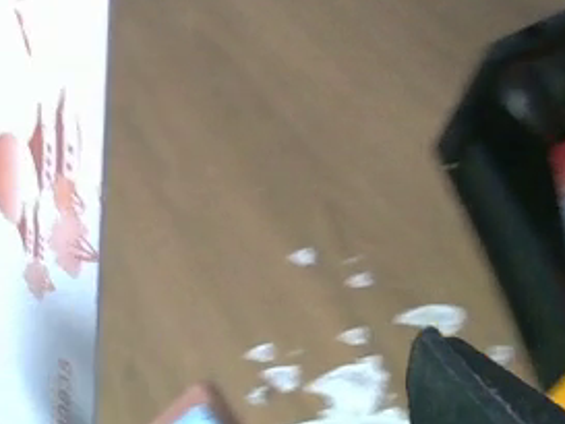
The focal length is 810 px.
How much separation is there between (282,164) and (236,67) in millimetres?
89

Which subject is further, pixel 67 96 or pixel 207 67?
pixel 207 67

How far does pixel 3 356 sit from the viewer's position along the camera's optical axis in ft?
0.377

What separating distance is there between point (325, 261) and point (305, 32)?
15.8 centimetres

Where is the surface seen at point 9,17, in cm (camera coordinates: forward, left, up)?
(9.7, 3.4, 2.4)

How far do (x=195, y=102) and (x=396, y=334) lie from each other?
20.5 cm

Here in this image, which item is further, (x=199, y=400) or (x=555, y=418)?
(x=199, y=400)

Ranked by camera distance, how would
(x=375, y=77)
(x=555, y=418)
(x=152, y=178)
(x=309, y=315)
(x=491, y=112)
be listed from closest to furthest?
(x=555, y=418) → (x=491, y=112) → (x=309, y=315) → (x=375, y=77) → (x=152, y=178)

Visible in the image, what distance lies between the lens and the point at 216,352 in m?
0.412

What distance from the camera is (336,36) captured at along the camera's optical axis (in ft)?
1.585

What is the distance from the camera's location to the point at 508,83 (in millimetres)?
342

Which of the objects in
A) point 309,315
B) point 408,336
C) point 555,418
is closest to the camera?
point 555,418

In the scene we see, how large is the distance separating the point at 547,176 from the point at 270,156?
149 mm

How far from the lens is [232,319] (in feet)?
1.369

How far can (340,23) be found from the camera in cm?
48.7

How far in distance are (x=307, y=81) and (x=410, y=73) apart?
6.2 centimetres

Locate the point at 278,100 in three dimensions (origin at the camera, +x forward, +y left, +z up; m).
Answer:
(0.478, 0.003, 0.066)

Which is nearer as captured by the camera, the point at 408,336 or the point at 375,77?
the point at 408,336

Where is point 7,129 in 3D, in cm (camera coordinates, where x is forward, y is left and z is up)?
(10.2, 3.6, 1.1)

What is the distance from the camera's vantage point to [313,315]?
40.0cm

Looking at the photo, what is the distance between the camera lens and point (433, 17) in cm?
46.0

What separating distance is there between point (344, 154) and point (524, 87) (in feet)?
0.381

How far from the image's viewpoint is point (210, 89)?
50.6cm
